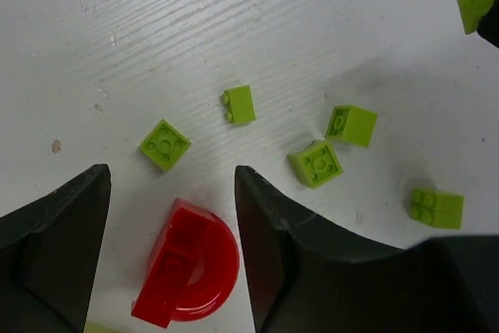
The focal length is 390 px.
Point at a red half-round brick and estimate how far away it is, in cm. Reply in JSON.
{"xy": [189, 265], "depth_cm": 15.6}
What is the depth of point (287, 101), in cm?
17.8
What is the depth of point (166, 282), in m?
0.156
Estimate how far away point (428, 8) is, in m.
0.184
